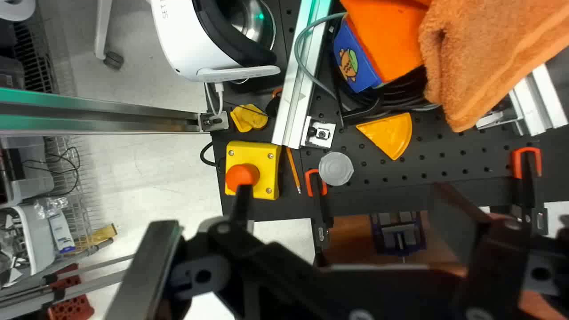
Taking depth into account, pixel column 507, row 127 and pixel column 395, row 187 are 159 mm apart.
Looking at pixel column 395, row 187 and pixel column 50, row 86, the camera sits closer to pixel column 395, row 187.
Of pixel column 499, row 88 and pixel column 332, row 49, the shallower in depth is pixel column 499, row 88.
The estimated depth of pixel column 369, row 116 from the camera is 454 mm.
